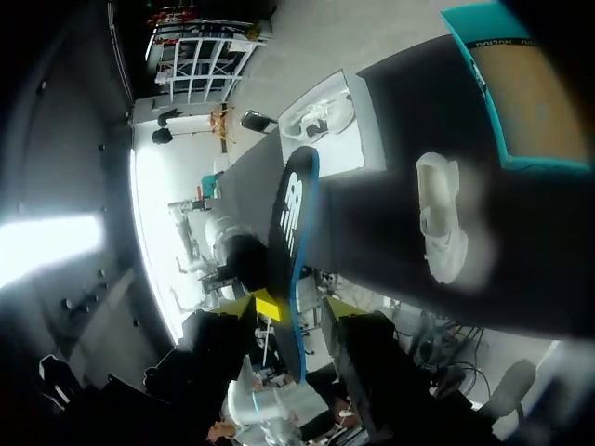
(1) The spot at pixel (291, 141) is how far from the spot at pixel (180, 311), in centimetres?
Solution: 204.4cm
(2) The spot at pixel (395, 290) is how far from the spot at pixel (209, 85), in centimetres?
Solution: 487.1cm
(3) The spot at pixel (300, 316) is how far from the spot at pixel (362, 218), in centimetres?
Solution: 263.2cm
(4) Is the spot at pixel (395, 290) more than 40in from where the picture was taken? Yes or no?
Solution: No
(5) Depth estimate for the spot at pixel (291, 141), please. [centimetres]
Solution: 71.4cm
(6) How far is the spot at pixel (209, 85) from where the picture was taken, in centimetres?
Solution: 332.5cm
